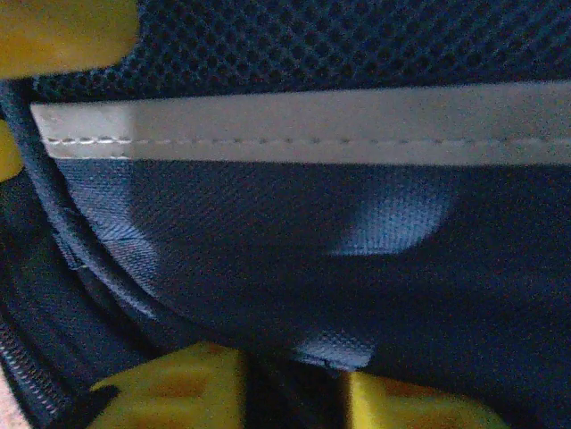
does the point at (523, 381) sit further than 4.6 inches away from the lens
no

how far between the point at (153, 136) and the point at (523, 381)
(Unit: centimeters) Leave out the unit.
8

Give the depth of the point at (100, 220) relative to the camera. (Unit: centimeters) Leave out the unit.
8

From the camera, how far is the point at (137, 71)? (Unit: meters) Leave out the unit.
0.07

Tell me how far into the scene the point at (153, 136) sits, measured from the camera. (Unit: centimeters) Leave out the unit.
7

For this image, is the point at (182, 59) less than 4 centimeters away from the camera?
no

